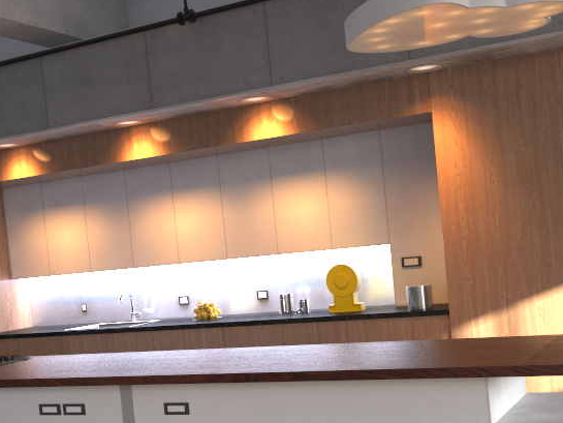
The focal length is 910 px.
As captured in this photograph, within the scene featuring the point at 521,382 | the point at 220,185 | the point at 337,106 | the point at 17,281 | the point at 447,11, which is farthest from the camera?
the point at 17,281

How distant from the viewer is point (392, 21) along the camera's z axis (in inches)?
184

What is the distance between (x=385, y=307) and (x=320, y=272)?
0.77 m

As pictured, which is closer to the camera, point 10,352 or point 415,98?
point 415,98

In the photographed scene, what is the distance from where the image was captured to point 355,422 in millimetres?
4548

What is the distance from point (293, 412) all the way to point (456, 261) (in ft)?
7.32

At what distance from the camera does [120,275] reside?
28.3 ft

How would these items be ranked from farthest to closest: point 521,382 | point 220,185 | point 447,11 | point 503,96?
1. point 220,185
2. point 503,96
3. point 521,382
4. point 447,11

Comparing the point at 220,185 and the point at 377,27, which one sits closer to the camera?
the point at 377,27

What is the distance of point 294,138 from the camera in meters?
7.26

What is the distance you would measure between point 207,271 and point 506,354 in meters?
4.12

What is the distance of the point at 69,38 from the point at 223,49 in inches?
63.5

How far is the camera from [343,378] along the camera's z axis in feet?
14.6

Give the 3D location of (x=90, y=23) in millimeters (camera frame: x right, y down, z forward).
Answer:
(-1609, -1572, 7758)

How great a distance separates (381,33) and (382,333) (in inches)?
100

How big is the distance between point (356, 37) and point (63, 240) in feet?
14.9

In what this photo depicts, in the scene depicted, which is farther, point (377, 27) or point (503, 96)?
point (503, 96)

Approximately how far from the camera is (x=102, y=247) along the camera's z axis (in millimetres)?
8410

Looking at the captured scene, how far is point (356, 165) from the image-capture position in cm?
737

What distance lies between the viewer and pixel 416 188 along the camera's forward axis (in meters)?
7.16

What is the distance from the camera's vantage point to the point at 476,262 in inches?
252

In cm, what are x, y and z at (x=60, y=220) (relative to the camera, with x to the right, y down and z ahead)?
(-210, 9, 861)

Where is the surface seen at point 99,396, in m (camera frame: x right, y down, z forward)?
(-1.06, 1.07, 5.21)
